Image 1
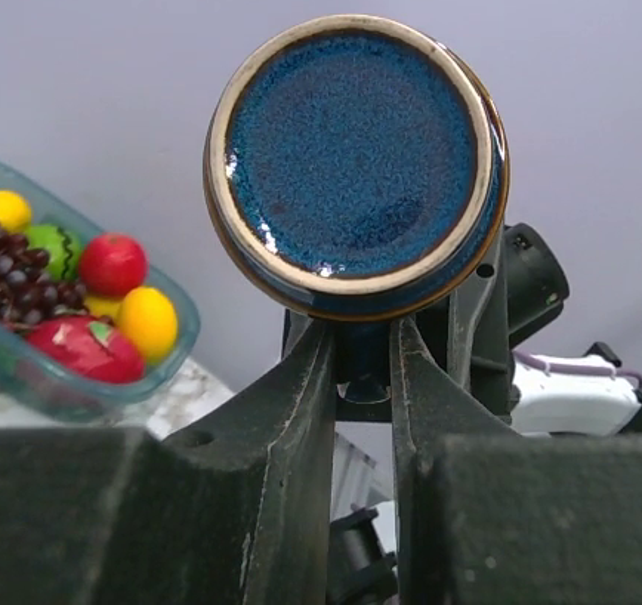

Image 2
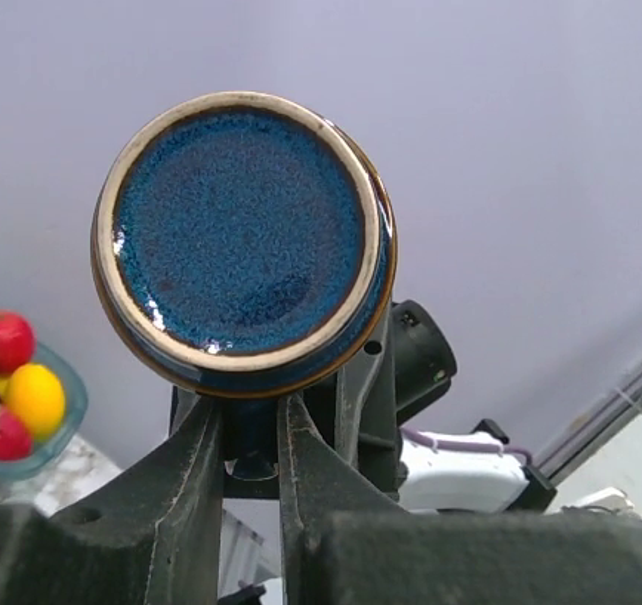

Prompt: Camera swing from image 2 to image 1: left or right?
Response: left

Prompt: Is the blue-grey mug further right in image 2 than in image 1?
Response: no

